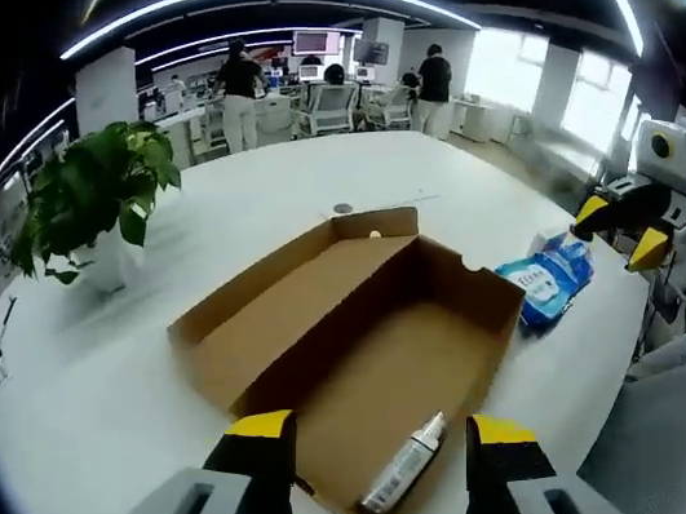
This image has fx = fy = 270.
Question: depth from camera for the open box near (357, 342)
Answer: 309 mm

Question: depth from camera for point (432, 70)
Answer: 2507 mm

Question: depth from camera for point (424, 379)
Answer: 269 mm

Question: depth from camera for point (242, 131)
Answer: 2340 mm

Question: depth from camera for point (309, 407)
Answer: 249 mm

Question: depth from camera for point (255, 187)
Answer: 651 mm

